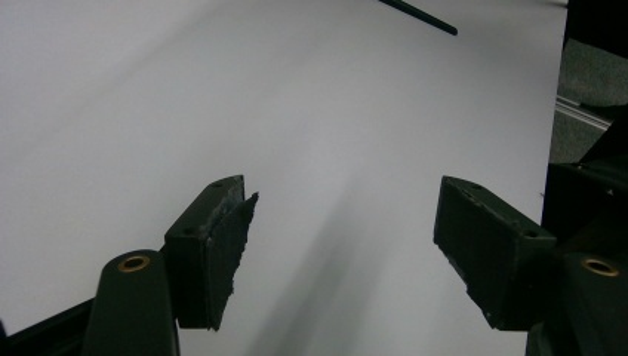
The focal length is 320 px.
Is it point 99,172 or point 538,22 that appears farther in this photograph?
point 538,22

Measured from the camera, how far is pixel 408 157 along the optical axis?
0.690 ft

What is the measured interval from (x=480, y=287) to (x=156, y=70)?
239 mm

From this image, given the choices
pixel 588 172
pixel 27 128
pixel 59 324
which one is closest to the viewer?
pixel 59 324

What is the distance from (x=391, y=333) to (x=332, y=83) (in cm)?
16.9

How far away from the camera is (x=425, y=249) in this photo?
17.9 cm

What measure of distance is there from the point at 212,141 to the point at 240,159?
23 millimetres

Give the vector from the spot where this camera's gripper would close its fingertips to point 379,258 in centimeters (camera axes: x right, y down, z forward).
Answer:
(2.6, 3.6, 6.0)

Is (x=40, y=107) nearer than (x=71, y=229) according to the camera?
No

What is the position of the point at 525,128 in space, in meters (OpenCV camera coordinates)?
(0.156, -0.037, 0.236)

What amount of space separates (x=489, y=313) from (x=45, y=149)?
0.769 ft

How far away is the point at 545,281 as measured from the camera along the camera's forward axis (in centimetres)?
6.8

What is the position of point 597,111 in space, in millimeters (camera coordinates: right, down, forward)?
(1046, -244, 1177)

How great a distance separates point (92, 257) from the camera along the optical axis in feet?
0.52

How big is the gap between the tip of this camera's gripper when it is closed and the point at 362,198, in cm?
8.0

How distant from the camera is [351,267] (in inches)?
6.66

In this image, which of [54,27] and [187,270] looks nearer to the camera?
[187,270]

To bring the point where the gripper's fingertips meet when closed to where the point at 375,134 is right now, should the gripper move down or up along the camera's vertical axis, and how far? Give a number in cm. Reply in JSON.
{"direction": "up", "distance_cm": 3.7}

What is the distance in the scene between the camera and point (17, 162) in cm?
18.1

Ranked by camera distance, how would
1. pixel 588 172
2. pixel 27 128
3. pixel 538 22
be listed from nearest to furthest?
1. pixel 27 128
2. pixel 538 22
3. pixel 588 172

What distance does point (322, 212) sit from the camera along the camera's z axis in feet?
0.60

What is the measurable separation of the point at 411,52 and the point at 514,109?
9.2cm

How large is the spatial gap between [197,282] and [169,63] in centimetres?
21.2

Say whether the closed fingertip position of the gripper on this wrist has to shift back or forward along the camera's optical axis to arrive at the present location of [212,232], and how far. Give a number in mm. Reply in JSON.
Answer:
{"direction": "back", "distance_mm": 41}

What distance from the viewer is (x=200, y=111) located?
0.698 ft

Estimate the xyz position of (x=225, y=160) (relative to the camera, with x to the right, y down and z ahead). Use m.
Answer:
(-0.054, -0.010, 0.195)

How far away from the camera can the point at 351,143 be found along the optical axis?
0.21 meters
